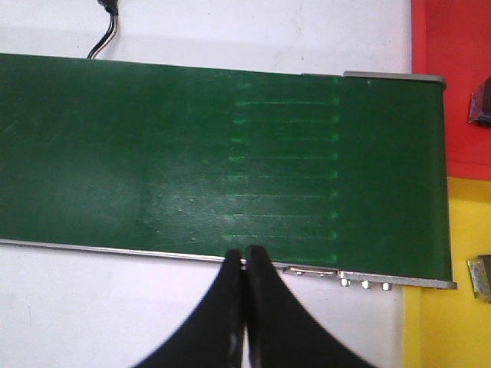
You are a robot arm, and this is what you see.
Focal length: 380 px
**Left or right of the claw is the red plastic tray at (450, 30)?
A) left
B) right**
B

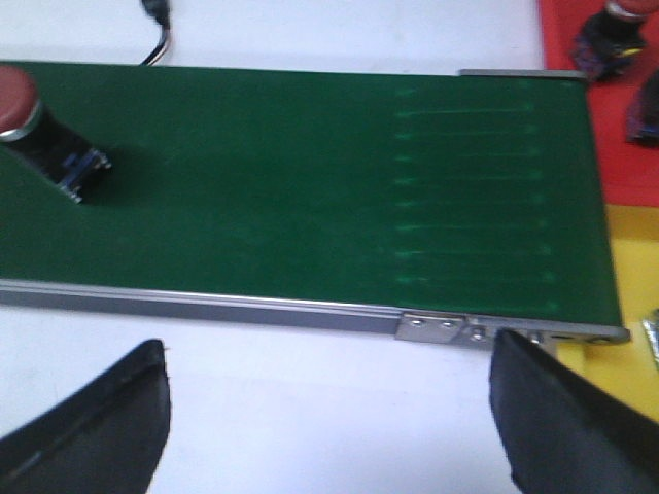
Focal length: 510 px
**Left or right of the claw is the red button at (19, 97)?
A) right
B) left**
B

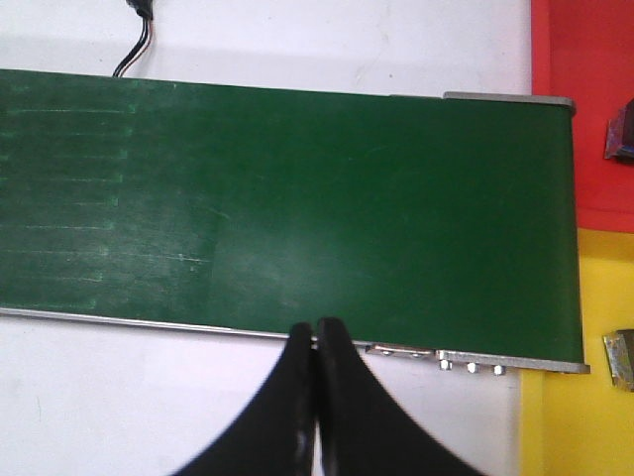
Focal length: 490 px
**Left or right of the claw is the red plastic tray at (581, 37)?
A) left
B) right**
B

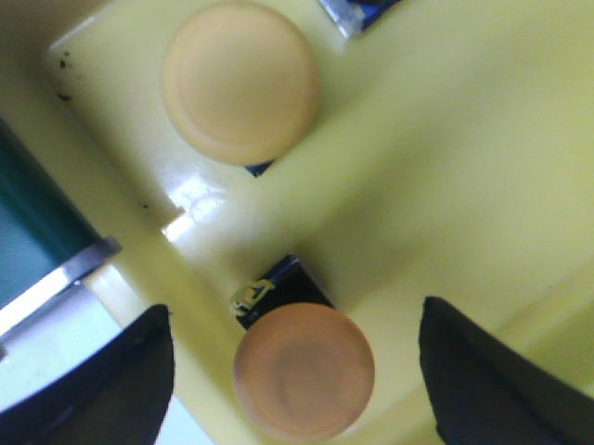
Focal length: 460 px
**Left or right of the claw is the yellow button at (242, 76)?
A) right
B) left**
B

